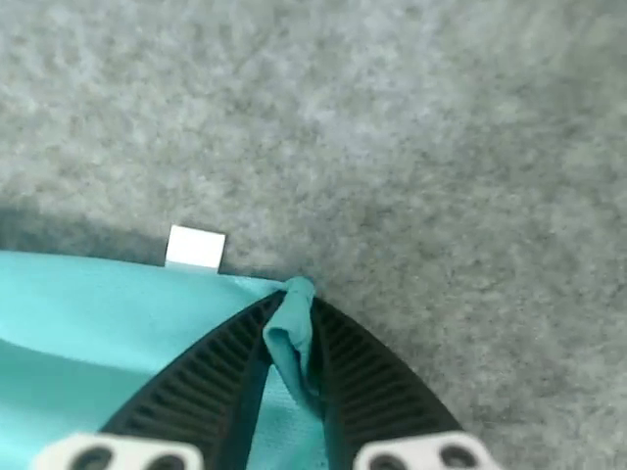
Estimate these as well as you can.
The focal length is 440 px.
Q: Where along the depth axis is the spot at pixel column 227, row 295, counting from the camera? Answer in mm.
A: 117mm.
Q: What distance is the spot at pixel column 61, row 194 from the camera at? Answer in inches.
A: 4.3in.
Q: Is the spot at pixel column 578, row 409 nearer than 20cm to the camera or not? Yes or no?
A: Yes.
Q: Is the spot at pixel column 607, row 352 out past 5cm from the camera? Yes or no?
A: Yes.
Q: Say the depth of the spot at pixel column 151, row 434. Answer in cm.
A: 7.9cm.
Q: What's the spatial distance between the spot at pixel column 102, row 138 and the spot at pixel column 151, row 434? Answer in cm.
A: 6.7cm.
